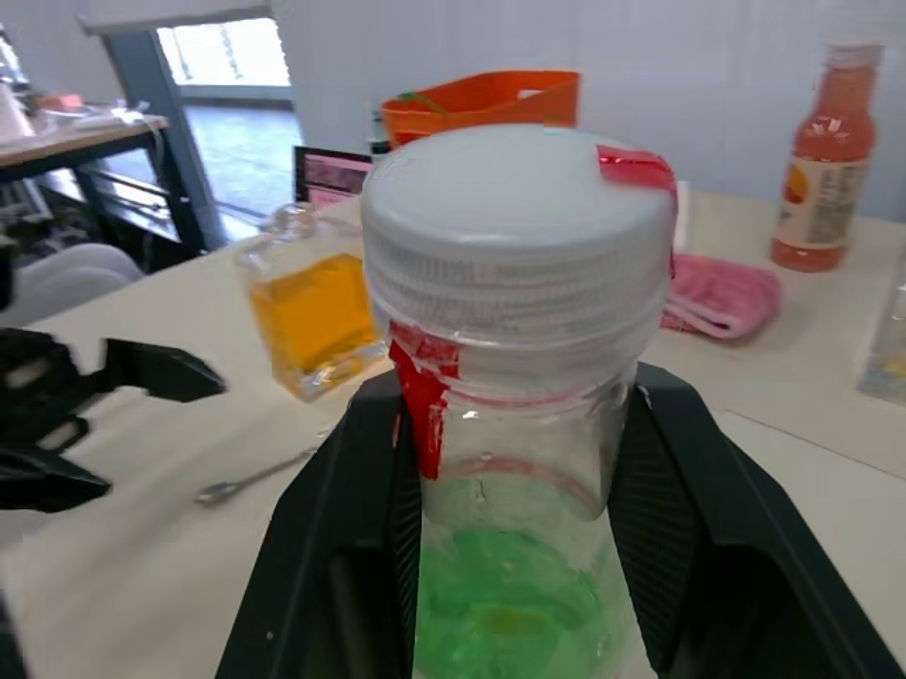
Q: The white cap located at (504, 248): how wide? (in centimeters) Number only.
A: 3.5
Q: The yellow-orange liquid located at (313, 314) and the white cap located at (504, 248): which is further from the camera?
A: yellow-orange liquid
